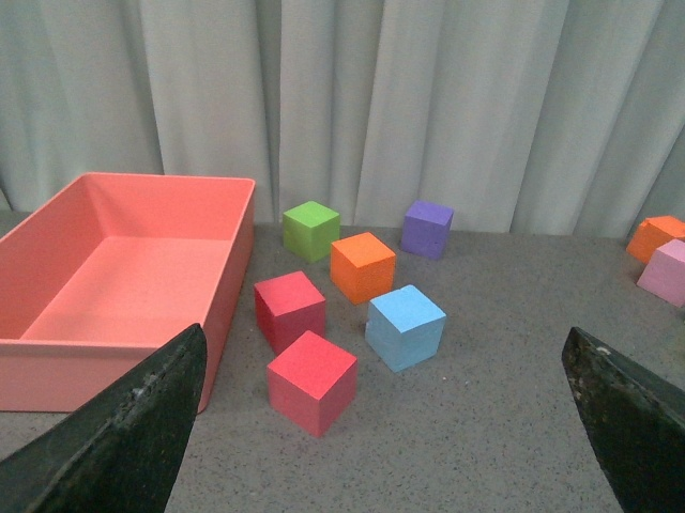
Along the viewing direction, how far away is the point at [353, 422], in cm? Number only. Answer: 40.2
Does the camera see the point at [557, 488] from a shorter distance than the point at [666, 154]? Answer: yes
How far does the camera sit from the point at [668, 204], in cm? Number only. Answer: 72.4
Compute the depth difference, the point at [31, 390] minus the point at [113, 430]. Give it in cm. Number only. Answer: 30.2
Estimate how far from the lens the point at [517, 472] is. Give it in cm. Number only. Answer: 36.9
